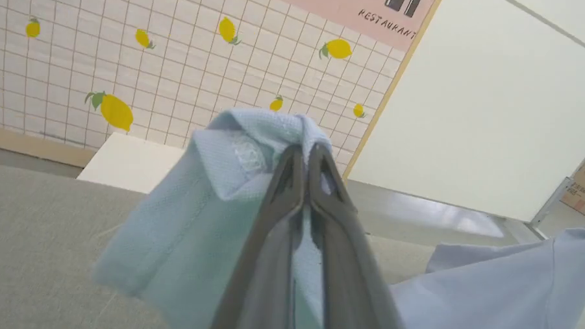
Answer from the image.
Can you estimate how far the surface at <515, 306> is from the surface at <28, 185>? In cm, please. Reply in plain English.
The surface at <28, 185> and the surface at <515, 306> are 51.1 cm apart.
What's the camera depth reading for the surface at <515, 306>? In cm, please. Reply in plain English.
The camera depth at the surface at <515, 306> is 28.6 cm.
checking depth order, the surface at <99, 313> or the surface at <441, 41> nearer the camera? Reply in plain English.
In this photo, of the surface at <99, 313> and the surface at <441, 41>, the one closer to the camera is the surface at <99, 313>.
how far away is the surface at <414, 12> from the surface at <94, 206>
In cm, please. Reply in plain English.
Measured in 3D, the distance from the surface at <94, 206> to the surface at <414, 12> is 80.8 cm.
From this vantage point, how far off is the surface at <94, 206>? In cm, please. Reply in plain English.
The surface at <94, 206> sits 36.3 cm from the camera.
